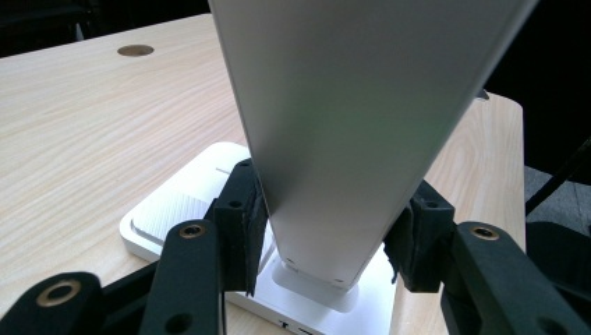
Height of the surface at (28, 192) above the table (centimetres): 0.0
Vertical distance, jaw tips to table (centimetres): 9.7
